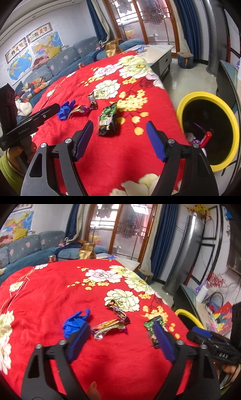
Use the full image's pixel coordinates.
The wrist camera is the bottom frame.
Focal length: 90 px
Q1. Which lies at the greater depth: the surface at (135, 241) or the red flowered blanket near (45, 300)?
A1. The surface at (135, 241), I'd say.

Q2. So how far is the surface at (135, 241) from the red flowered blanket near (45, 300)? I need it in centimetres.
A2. Just about 233 centimeters.

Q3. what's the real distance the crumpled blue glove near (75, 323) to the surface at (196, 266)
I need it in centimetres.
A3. Approximately 208 centimeters.

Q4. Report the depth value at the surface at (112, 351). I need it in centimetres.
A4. 16 centimeters.

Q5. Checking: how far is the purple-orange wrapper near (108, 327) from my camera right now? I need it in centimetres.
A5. The depth is 18 centimeters.

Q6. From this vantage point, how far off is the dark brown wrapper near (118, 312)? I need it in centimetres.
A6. Close to 23 centimeters.

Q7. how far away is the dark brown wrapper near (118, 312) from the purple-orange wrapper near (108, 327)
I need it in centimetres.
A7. ~6 centimeters

